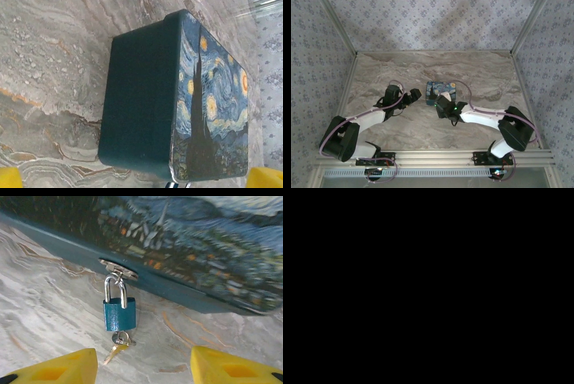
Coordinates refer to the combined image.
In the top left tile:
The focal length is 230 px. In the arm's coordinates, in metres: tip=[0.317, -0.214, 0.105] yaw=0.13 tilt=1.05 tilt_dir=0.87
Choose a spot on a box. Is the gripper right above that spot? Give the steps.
Box: at (145, 107)
Where the gripper would land: (25, 161)
Offset right in the image ≈ 0.058 m
Offset up in the image ≈ 0.038 m
Image right, in the arm's axes = (cos(yaw), sin(yaw)) = (cos(0.13), sin(0.13)) = (0.992, 0.130)
Image up, in the arm's axes = (-sin(yaw), cos(yaw)) = (-0.130, 0.992)
Move = offset right × image right + offset up × image up = 0.058 × (0.992, 0.130) + 0.038 × (-0.130, 0.992) = (0.053, 0.045) m
Target = tip + move = (0.317, -0.214) + (0.053, 0.045) = (0.370, -0.169) m
Length of the move = √(0.053² + 0.045²) = 0.070 m
Lined up (within 0.02 m)? 0.070 ≥ 0.02, so no
